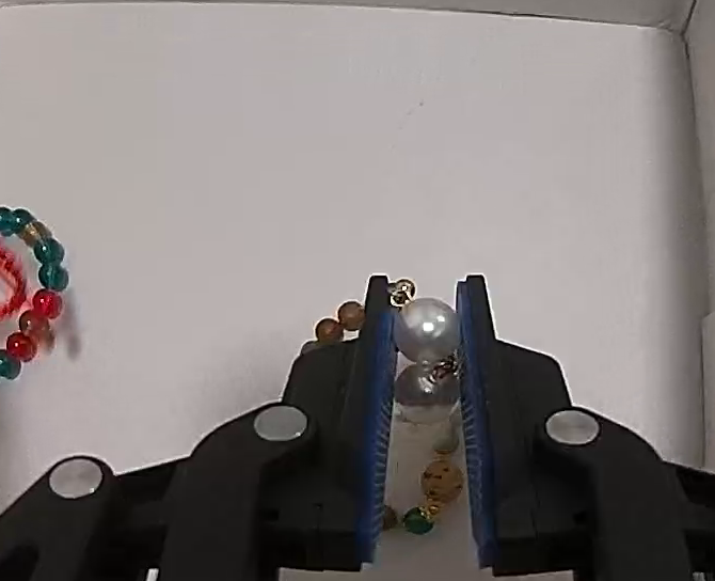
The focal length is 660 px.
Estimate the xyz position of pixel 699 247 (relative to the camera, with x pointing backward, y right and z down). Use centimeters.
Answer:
(-19.3, 11.0, -1.0)

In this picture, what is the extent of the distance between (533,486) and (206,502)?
3.9 cm

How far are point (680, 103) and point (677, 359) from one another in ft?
0.307

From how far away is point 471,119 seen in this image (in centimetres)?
21.9

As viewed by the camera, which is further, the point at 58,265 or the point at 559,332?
the point at 58,265

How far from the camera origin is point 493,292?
0.201 m

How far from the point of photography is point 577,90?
21.6 centimetres

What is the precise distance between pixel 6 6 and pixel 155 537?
30.1cm

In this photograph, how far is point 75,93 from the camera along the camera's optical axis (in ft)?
0.823

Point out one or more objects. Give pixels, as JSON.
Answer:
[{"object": "multicolour glass-bead bracelet", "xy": [49, 305]}]

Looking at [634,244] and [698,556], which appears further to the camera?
[634,244]

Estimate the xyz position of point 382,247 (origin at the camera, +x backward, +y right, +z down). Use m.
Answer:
(-0.211, 0.008, -0.014)

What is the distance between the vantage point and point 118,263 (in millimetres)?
224

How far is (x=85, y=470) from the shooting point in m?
0.077

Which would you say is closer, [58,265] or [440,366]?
[440,366]

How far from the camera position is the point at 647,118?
209 millimetres

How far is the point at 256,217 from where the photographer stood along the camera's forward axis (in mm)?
221

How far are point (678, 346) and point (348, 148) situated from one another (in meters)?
0.128
